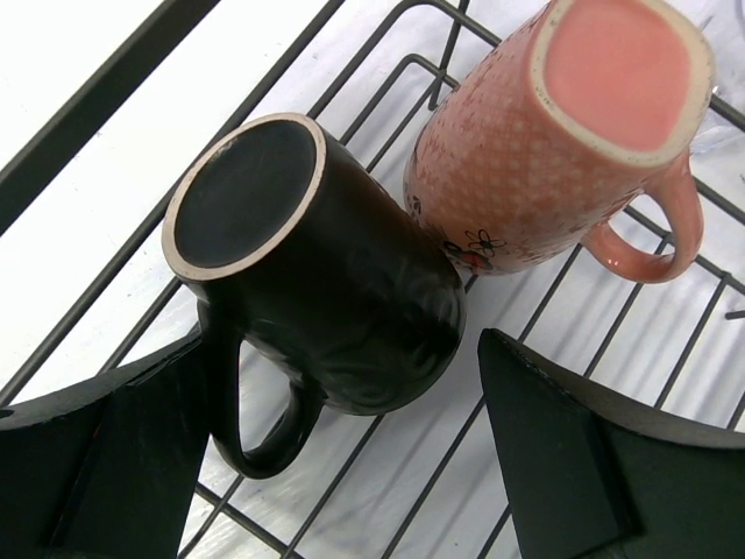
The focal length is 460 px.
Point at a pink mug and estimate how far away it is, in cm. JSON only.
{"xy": [559, 140], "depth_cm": 10.3}
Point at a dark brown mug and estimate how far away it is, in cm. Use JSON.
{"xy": [314, 268], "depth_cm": 10.3}
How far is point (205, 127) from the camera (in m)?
0.206
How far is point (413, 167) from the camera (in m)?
0.162
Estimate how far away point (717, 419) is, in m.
0.208
